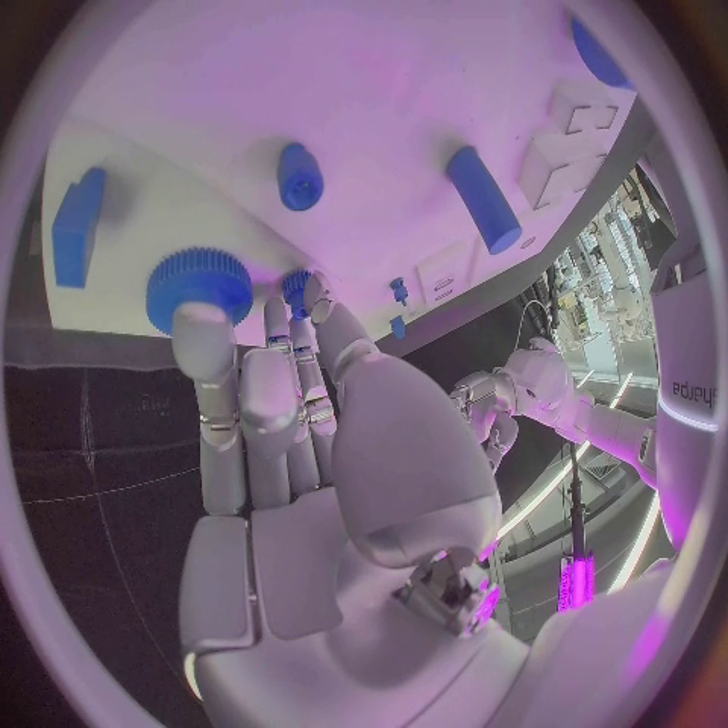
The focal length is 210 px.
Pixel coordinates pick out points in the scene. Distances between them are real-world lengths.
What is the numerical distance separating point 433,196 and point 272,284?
0.342ft

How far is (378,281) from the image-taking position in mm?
169

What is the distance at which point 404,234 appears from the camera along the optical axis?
121 millimetres

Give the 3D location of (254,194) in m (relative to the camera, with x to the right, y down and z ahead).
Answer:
(-0.040, -0.053, 0.064)

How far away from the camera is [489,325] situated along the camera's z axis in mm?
830

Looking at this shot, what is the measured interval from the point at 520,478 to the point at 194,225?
1.610 meters

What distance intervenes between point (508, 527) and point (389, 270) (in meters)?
2.749

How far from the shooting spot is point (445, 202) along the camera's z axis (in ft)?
0.336

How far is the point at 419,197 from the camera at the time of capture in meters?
0.095

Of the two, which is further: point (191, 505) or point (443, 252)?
point (191, 505)

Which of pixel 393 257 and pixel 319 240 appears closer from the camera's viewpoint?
pixel 319 240

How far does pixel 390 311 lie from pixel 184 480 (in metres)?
0.659

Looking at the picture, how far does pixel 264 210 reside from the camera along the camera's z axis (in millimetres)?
73

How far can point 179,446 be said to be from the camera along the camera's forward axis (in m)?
0.441

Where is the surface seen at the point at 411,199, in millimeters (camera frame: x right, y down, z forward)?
(30, -71, 95)

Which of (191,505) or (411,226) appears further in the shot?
(191,505)

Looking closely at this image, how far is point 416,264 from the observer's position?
162mm
